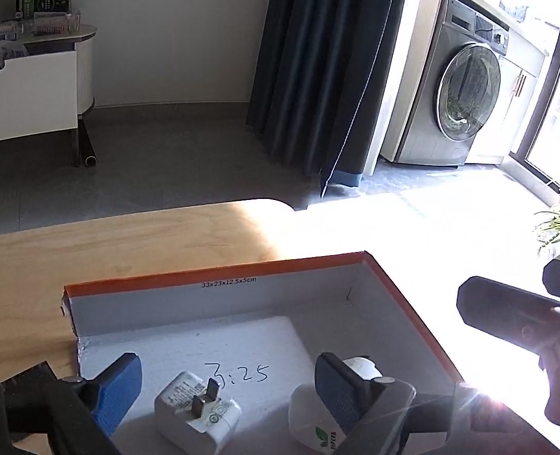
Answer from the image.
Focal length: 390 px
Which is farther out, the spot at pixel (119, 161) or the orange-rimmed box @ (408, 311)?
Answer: The spot at pixel (119, 161).
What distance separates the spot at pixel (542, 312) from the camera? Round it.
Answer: 10 cm.
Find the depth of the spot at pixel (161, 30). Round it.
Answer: 126 cm.
